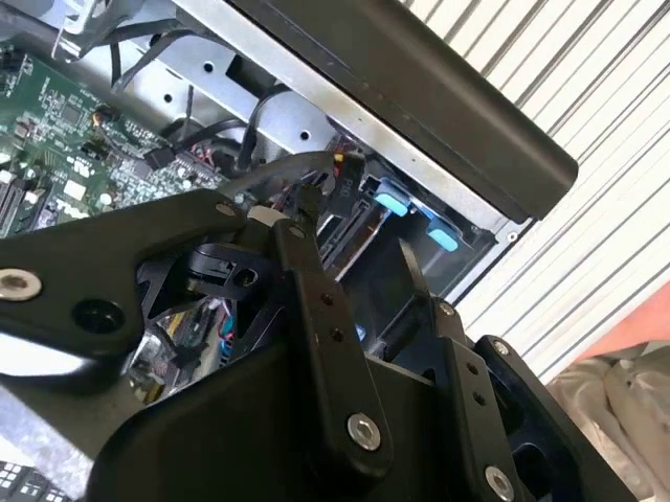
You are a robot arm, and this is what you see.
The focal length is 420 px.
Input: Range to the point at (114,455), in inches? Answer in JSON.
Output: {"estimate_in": 2.0}
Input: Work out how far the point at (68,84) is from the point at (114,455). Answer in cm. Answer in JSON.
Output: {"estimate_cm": 31.7}
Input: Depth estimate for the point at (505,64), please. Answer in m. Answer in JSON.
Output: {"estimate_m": 0.317}
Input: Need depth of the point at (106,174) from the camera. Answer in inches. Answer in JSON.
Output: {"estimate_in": 12.4}
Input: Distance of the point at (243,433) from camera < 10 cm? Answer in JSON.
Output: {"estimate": true}
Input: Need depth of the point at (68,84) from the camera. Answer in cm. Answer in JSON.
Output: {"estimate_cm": 28.7}
